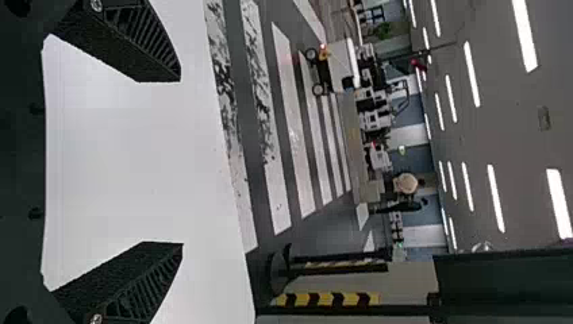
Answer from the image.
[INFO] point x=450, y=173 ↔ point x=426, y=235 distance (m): 5.0
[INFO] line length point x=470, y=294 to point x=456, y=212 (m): 9.9
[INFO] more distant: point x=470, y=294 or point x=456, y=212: point x=456, y=212
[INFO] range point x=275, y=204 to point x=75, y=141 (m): 2.3
